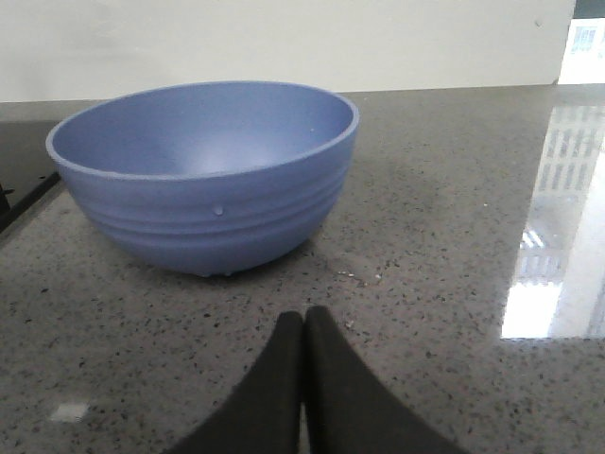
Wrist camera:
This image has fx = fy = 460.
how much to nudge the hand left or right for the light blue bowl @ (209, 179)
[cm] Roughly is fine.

4 left

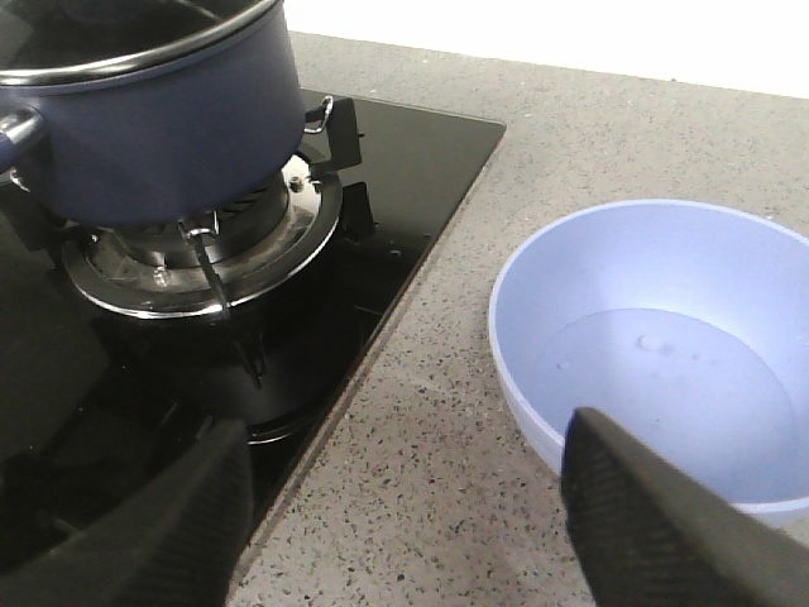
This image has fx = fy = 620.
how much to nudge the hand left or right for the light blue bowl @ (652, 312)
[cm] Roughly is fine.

13 right

